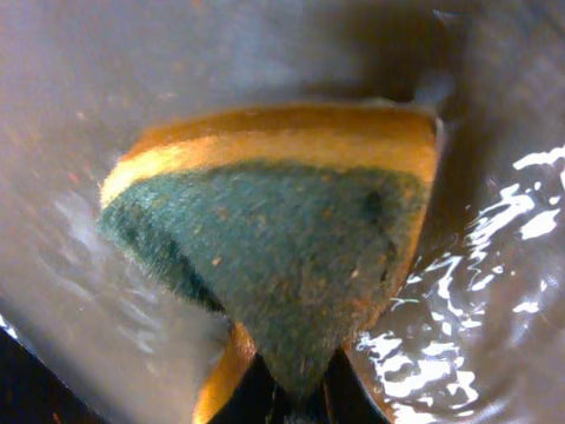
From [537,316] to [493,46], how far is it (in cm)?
5.7

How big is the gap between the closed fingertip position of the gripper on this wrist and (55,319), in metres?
0.073

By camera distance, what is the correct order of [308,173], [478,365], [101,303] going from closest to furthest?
1. [308,173]
2. [478,365]
3. [101,303]

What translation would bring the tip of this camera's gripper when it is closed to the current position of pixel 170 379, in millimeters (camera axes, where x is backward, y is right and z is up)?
(-20, -37, -15)

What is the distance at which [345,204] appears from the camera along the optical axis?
66 millimetres

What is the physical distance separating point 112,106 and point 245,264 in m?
0.046

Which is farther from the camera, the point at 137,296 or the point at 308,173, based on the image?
the point at 137,296

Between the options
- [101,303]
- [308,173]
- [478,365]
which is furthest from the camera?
[101,303]

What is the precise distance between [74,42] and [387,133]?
6.5cm

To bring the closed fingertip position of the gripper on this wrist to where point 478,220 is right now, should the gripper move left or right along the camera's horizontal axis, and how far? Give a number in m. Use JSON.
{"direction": "right", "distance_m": 0.035}

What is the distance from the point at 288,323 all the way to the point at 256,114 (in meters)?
0.039

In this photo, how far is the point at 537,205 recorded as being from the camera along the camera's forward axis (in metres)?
0.071

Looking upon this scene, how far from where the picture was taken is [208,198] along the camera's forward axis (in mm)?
69

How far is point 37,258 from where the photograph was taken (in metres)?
0.106

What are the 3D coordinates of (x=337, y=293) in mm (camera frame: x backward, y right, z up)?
(-69, 10, -15)

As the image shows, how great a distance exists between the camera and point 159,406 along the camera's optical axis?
123 mm

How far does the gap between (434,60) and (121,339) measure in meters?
0.107

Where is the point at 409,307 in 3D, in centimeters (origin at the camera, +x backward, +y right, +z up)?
(-8.5, 2.9, -2.2)

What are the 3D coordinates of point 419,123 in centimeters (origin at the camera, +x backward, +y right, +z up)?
(-6.8, 2.5, 1.6)

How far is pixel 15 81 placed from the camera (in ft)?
0.278

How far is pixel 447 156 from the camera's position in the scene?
0.227ft

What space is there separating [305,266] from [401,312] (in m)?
0.032

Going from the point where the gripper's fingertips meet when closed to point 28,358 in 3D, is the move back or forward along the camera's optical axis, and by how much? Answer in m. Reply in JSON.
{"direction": "forward", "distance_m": 0.024}

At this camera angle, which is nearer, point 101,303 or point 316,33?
point 316,33

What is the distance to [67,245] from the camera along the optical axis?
102 millimetres

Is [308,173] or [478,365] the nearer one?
[308,173]

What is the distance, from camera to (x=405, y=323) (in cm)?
8.7
